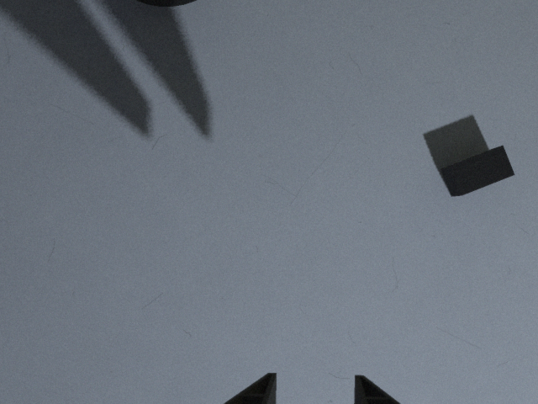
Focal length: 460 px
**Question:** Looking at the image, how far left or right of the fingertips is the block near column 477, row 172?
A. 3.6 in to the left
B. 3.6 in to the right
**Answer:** B. 3.6 in to the right

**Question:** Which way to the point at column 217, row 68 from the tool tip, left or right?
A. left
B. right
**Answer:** A. left

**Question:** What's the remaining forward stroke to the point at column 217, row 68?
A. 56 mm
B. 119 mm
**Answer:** B. 119 mm

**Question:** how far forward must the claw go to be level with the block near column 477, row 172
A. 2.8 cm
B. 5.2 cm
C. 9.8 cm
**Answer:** C. 9.8 cm

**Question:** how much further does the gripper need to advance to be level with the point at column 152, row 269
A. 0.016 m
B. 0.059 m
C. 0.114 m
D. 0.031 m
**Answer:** C. 0.114 m

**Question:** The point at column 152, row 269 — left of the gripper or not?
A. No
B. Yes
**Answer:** B. Yes

